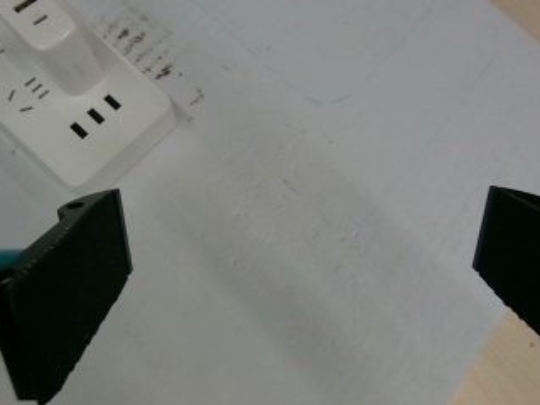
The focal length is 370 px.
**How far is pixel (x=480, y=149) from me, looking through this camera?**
The depth is 30.1 centimeters.

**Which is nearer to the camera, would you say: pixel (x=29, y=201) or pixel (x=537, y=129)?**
The nearer one is pixel (x=29, y=201).

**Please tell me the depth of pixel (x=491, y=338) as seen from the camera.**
Maybe 27.6 centimeters.

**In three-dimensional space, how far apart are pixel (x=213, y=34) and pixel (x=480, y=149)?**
23.6 centimeters or so.

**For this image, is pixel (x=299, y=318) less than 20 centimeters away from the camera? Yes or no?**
no

